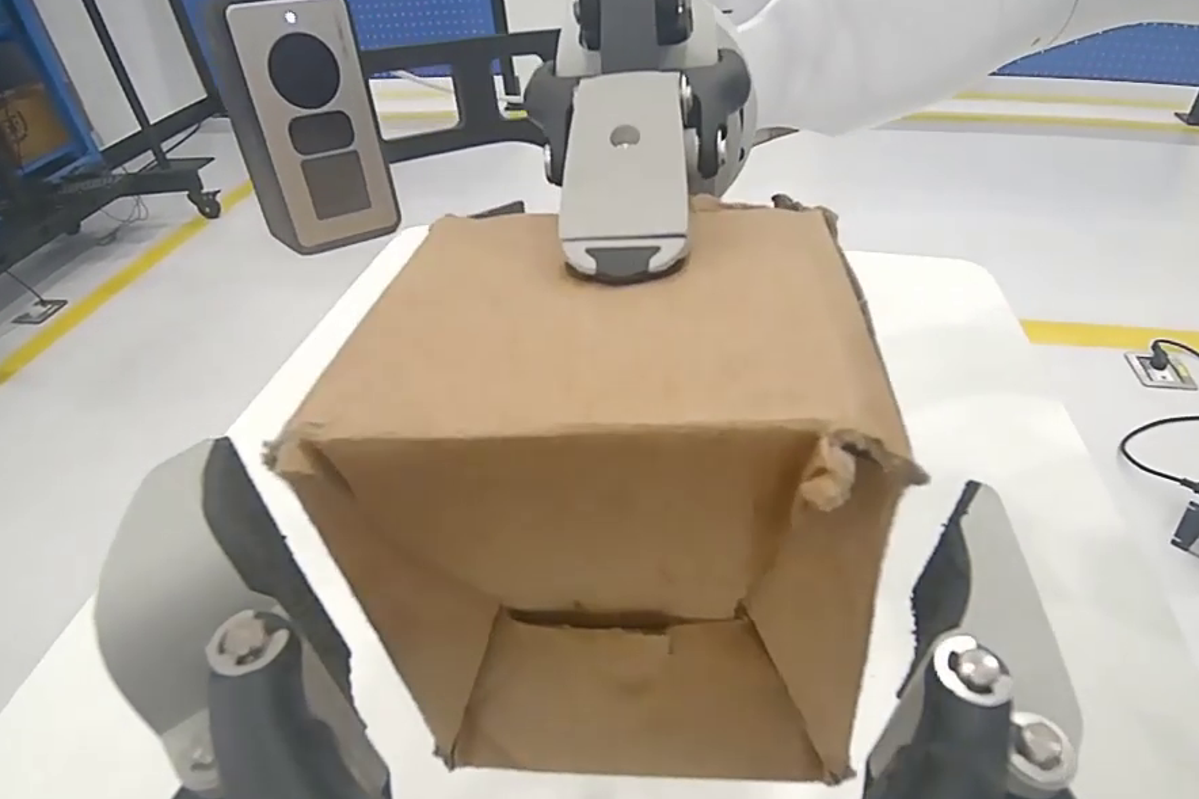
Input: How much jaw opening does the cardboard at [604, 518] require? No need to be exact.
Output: 0.07 m.
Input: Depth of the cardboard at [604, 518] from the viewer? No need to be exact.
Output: 0.08 m.
